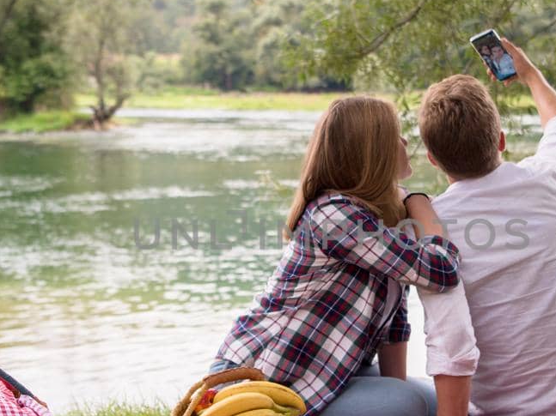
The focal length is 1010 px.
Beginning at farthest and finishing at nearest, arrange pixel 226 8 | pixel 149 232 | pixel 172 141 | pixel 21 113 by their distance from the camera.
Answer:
1. pixel 226 8
2. pixel 21 113
3. pixel 172 141
4. pixel 149 232

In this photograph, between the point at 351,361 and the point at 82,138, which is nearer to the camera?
the point at 351,361

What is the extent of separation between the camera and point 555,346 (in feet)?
12.2

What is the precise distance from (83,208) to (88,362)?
33.1 feet

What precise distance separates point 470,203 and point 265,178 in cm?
449

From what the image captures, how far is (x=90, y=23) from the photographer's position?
1530 inches

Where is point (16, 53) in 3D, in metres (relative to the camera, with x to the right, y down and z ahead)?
(-10.02, -5.93, 39.72)

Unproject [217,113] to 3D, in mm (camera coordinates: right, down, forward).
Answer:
(-2802, -4432, 48026)

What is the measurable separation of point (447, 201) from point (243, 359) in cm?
95

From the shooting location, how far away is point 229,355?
3723 millimetres

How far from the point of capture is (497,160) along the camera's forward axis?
3752 mm

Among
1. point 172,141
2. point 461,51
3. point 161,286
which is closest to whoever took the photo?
point 461,51

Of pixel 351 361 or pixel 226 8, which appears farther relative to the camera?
pixel 226 8

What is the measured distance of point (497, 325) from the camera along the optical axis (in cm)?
372

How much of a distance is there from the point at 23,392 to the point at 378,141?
4.68 feet

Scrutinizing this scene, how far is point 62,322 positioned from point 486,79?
546cm

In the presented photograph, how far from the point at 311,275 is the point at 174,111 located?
1873 inches

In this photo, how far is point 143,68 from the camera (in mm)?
45120

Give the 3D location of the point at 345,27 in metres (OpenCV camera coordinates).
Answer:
(0.45, -1.20, 6.75)

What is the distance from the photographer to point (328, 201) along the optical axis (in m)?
3.51

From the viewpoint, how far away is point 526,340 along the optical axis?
12.2 feet

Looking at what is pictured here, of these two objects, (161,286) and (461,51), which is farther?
(161,286)

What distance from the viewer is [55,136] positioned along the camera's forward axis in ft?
121
